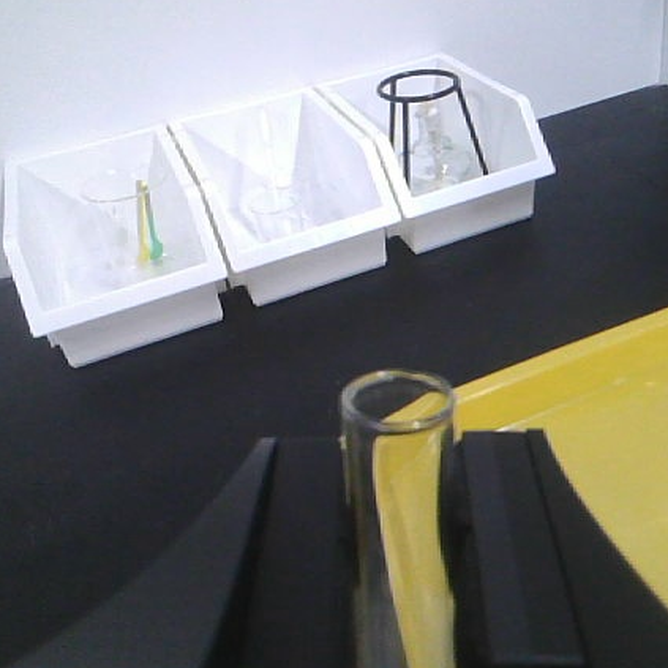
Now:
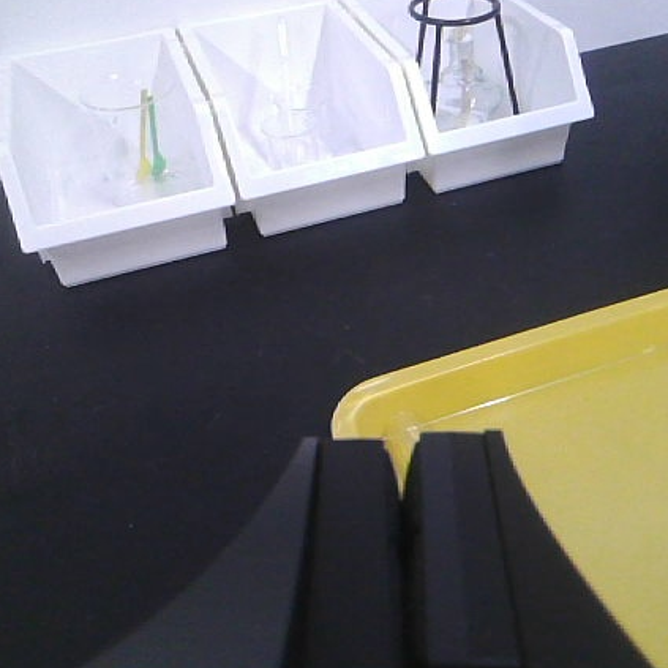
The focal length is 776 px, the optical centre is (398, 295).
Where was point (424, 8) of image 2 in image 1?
[391, 89]
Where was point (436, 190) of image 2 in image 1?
[416, 251]
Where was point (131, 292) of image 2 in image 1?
[135, 368]
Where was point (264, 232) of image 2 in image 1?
[257, 303]
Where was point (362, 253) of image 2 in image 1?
[350, 314]
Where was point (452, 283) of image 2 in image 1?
[435, 334]
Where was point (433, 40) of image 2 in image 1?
[402, 116]
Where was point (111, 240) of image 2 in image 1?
[114, 320]
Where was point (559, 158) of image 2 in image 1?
[529, 213]
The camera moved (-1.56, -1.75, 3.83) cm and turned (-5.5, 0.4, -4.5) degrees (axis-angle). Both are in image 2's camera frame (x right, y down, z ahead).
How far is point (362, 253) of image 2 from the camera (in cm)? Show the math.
Same point in image 1: (350, 314)
Lens distortion: small
Corrected for the turn = (350, 314) rotated by (5.5, -0.4, 4.5) degrees = (346, 235)
Parallax in y = 235 − 253 = -18 px
Pixels from centre = 235 − 295 = -60 px
Depth = (focal length × move down − pixels from centre × move ahead) / parallax = (776 × (-1.75) − (-60) × 3.83) / (-18) = (-1358 − (-229.8)) / (-18) = -1128.2 / (-18) = 62.7 cm
